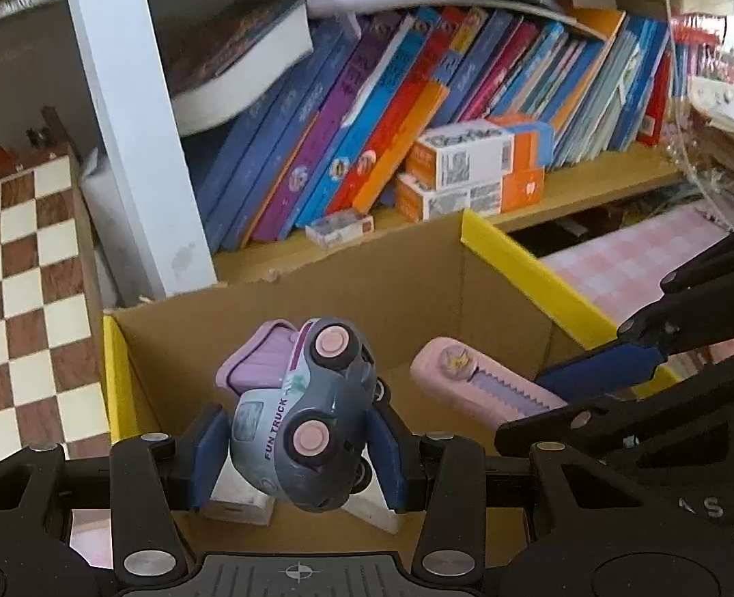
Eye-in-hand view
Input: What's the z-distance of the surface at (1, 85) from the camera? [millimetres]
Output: 424
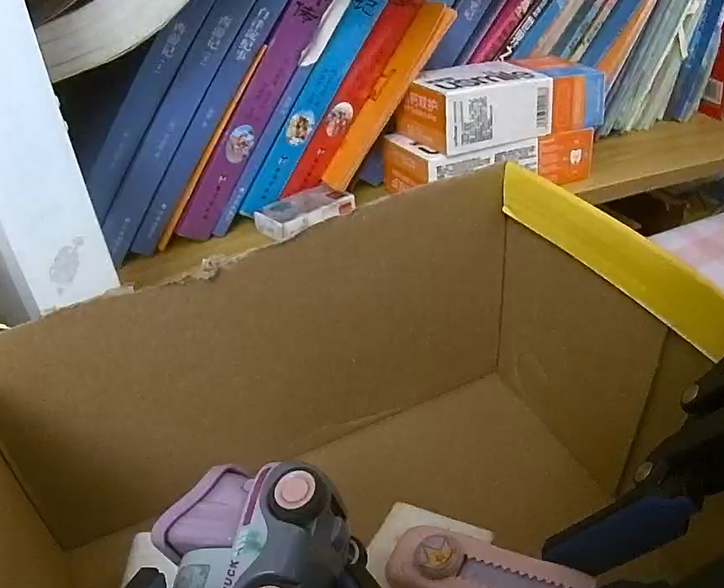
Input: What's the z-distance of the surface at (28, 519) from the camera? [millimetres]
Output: 196
